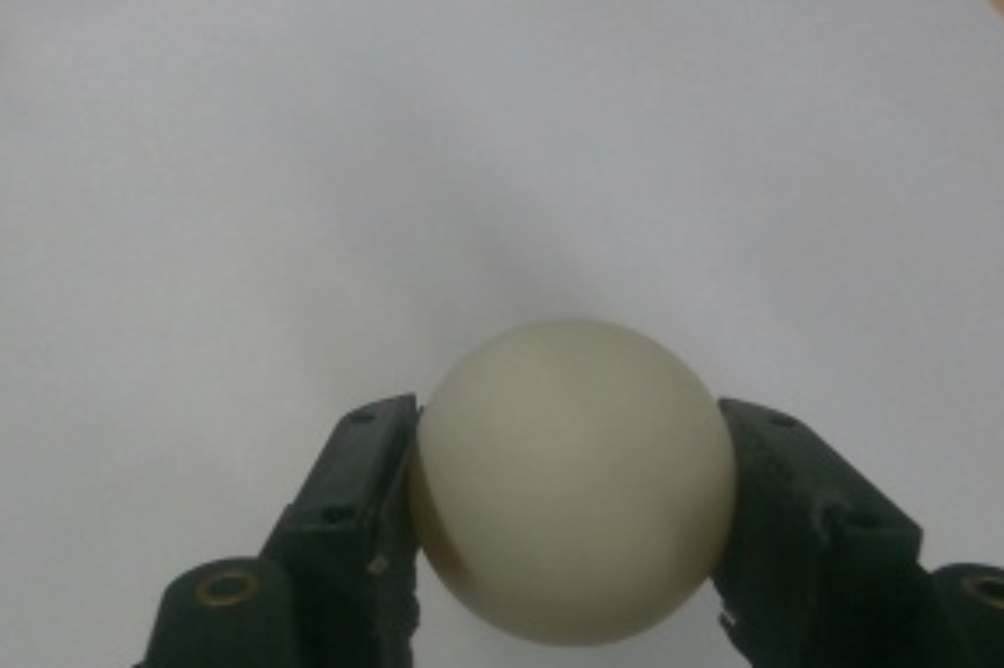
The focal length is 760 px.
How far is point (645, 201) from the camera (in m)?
0.280
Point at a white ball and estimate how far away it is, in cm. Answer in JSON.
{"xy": [575, 463], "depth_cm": 8.2}
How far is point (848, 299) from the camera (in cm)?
28.2
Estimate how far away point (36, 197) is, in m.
0.246
